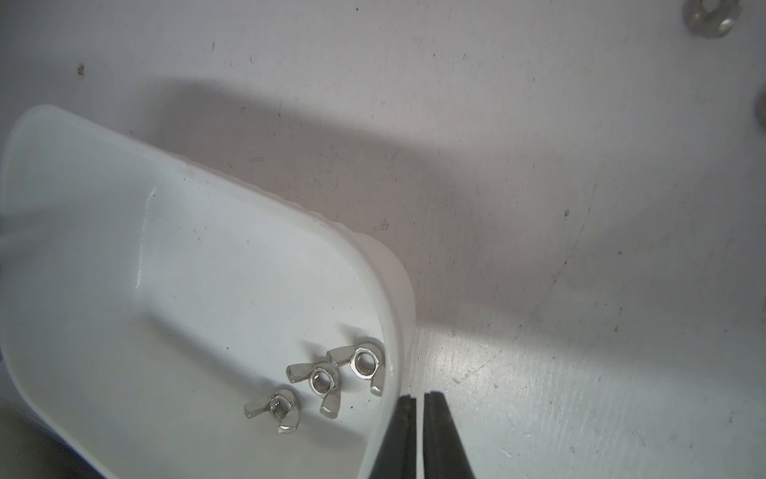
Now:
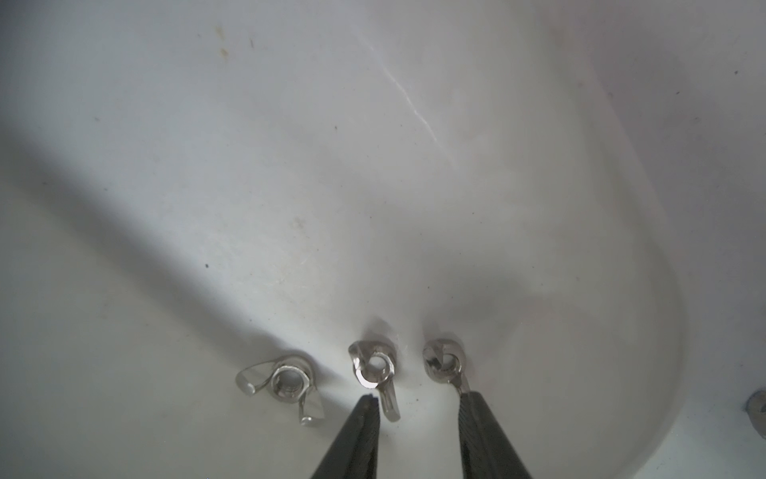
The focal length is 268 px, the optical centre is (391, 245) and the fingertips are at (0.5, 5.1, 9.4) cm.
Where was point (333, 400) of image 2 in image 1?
[308, 413]
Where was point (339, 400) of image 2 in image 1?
[312, 413]
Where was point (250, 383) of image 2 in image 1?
[248, 410]
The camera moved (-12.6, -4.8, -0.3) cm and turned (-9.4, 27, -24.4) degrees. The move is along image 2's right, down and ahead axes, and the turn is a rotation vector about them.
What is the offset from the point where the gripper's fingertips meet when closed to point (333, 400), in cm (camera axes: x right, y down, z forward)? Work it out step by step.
Match in image 1: (308, 413)
Lens distortion: small
Without the rotation = (308, 413) rotated by (9.4, -27, 24.4) degrees = (68, 316)
Parallax in x = 68 − 333 = -265 px
Pixels from centre = 68 − 391 = -323 px
Depth = (focal length × move right − pixels from centre × move ahead) ÷ parallax = (268 × (-12.6) − (-323) × (-0.3)) ÷ (-265) = (-3376.8 − 96.9) ÷ (-265) = -3473.7 ÷ (-265) = 13.1 cm
Right of the camera ≈ -2.9 cm
Down from the camera ≈ 7.0 cm
From the fingertips = (right, down, depth) − fingertips = (-2.9, 7.0, 13.1) − (0.5, 5.1, 9.4) = (-3.4, 1.9, 3.7) cm
Would closing now pinch that exact spot? no
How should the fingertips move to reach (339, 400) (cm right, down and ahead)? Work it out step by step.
Match in image 1: (312, 413)
Lens distortion: small
Without the rotation = (312, 413) rotated by (9.4, -27, 24.4) degrees = (75, 317)
Parallax in x = 75 − 339 = -264 px
Pixels from centre = 75 − 391 = -316 px
Depth = (focal length × move right − pixels from centre × move ahead) ÷ parallax = (268 × (-12.6) − (-316) × (-0.3)) ÷ (-264) = (-3376.8 − 94.8) ÷ (-264) = -3471.6 ÷ (-264) = 13.2 cm
Right of the camera ≈ -2.6 cm
Down from the camera ≈ 7.2 cm
From the fingertips = (right, down, depth) − fingertips = (-2.6, 7.2, 13.2) − (0.5, 5.1, 9.4) = (-3.1, 2.1, 3.8) cm
Would closing now pinch that exact spot? no
